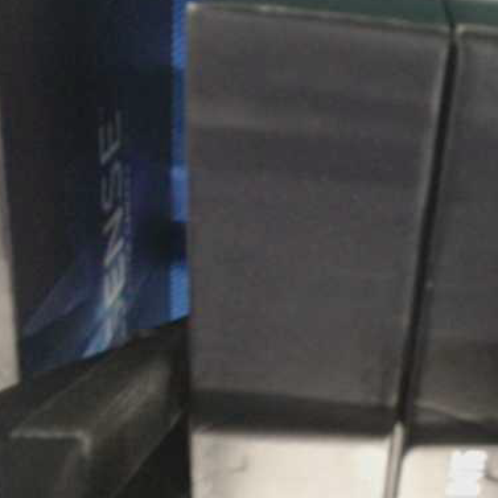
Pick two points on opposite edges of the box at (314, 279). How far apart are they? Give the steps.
Real size ≈ 3.0 cm
Endpoints: (190, 275), (414, 283)
Size in the image = √((414 − 190)² + (283 − 275)²) = 224 px
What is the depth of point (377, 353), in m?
0.120
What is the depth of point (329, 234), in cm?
11.1
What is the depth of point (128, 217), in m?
0.172
